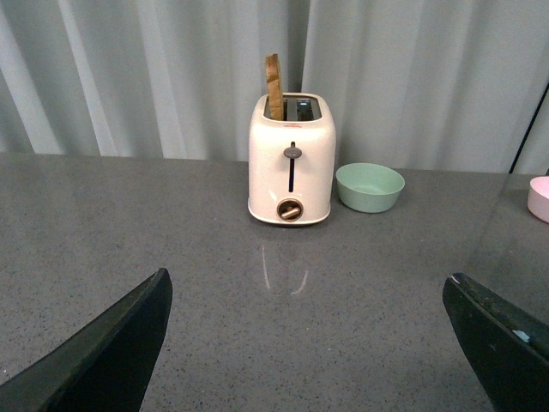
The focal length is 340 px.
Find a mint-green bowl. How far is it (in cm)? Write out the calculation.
Position in the image: (378, 182)
Edge pixels: (338, 187), (402, 187)
Size in pixels = 402 - 338 = 64 px
Real size ≈ 11.4 cm
Depth = focal length * real size / size in pixels = 340 * 11.4 / 64 = 60.6 cm
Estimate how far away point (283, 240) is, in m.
0.523
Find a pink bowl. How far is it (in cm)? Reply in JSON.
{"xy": [538, 196], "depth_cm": 58.5}
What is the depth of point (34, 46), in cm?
66.2
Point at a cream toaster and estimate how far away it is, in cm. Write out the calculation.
Position in the image: (292, 150)
Edge pixels: (249, 157), (334, 160)
Size in pixels = sqrt((334 - 249)^2 + (160 - 157)^2) = 85 px
Real size ≈ 12.3 cm
Depth = focal length * real size / size in pixels = 340 * 12.3 / 85 = 49.2 cm
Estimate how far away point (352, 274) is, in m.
0.461
